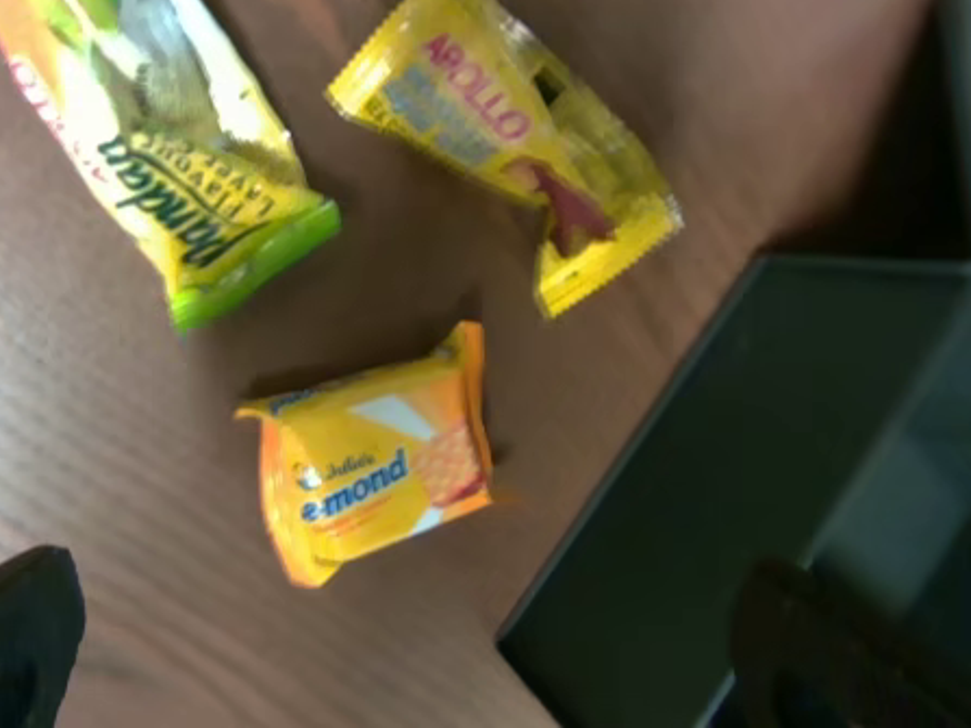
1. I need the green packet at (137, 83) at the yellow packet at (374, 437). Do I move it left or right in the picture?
right
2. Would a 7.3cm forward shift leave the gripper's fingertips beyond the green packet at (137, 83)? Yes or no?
No
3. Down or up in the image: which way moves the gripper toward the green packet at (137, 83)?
up
